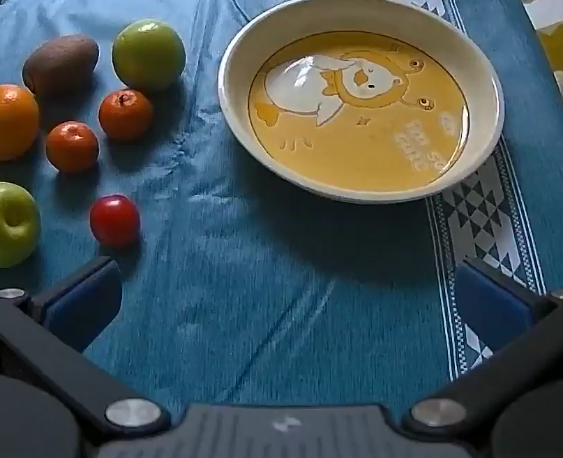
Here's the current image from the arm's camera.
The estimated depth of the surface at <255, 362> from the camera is 29 cm.
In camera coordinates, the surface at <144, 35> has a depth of 35 cm.
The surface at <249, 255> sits 32 cm from the camera.
